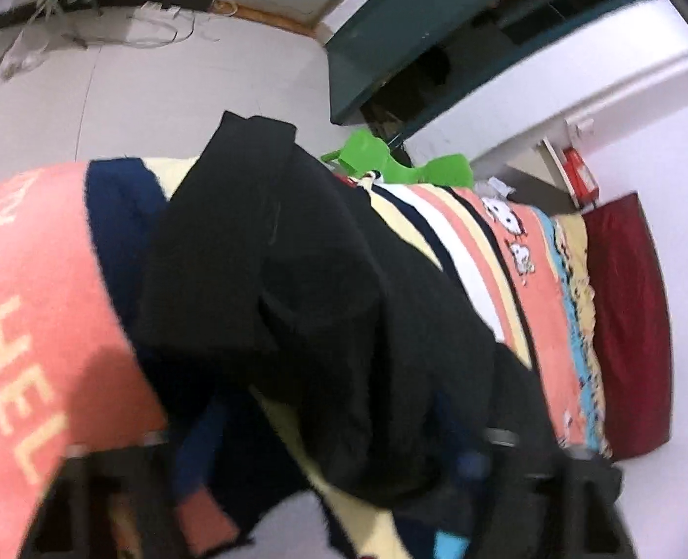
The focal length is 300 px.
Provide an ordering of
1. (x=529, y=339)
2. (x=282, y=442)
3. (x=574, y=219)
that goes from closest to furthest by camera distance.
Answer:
(x=282, y=442) < (x=529, y=339) < (x=574, y=219)

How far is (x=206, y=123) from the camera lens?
2.505ft

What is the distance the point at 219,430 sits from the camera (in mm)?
93

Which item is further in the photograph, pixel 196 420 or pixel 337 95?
pixel 337 95

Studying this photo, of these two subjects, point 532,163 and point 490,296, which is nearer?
point 490,296

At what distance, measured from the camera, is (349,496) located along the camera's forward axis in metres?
0.118

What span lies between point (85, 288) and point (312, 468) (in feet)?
0.386

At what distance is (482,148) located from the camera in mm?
941

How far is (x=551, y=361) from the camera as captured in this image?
0.441 meters

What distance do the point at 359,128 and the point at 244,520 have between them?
4.484 feet

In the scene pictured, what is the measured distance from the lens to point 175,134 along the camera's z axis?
0.690 meters

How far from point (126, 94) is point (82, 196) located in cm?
93.5

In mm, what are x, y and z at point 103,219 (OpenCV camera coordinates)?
(-96, -26, 91)

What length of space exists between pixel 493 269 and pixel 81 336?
0.395m

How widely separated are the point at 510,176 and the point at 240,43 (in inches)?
51.46

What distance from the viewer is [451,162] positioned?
2.539 feet

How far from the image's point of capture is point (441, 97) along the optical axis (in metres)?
0.993

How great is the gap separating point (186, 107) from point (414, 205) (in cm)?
83.9

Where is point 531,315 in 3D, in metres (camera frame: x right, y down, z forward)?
(0.314, 0.055, 0.430)

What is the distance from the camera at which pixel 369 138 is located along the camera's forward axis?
83.5 cm

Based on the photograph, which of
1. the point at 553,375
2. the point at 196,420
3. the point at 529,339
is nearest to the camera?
the point at 196,420

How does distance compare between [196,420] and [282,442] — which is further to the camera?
[282,442]

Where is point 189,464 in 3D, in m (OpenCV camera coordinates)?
(-0.052, 0.063, 0.078)
